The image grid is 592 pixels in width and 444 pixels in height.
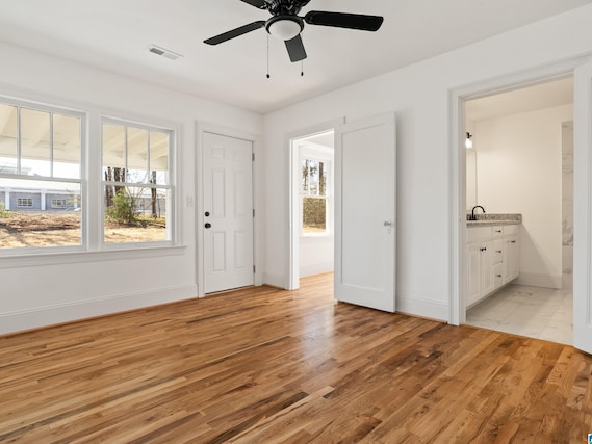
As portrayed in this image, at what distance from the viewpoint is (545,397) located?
2.00 meters

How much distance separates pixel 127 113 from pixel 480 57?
11.9 ft

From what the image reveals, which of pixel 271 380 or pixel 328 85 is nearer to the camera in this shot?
pixel 271 380

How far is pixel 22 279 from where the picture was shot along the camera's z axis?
3.07 metres

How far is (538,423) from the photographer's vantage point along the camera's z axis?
5.75ft

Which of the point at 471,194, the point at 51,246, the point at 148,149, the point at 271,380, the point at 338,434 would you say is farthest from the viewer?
the point at 471,194

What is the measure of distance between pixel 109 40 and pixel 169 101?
1178 mm

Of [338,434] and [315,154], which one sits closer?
[338,434]

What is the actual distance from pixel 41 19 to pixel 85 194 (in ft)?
5.25

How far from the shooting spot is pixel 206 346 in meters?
2.74

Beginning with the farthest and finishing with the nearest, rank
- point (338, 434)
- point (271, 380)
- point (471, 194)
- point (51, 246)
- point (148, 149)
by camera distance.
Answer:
1. point (471, 194)
2. point (148, 149)
3. point (51, 246)
4. point (271, 380)
5. point (338, 434)

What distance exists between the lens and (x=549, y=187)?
5116 millimetres

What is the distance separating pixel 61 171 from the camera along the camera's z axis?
3389 mm

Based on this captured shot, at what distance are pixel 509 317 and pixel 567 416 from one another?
1939 mm

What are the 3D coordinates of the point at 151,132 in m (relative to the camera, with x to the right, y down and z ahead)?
(-1.76, -1.09, 4.10)

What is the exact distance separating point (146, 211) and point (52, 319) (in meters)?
1.47

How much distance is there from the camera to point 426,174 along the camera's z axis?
3.52m

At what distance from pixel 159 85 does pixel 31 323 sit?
2.87 meters

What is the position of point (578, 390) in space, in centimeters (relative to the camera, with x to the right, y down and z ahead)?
(165, 99, 208)

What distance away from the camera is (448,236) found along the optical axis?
3.36 metres

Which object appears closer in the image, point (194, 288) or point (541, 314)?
point (541, 314)

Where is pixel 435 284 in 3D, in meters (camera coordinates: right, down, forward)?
(1.38, 0.62, 3.47)

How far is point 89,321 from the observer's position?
11.1ft
